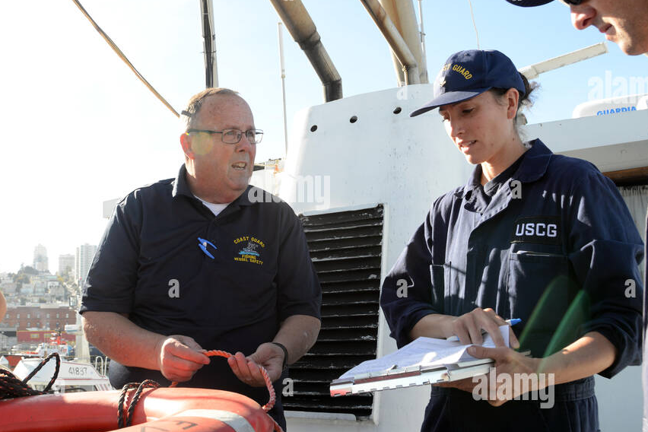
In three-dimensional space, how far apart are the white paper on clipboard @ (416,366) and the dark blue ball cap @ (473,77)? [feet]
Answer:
2 ft
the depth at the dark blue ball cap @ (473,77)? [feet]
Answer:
5 ft
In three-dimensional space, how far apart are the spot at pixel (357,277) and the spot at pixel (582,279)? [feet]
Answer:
3 ft
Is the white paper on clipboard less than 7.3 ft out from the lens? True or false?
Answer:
true
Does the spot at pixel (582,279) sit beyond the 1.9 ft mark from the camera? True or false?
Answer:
true
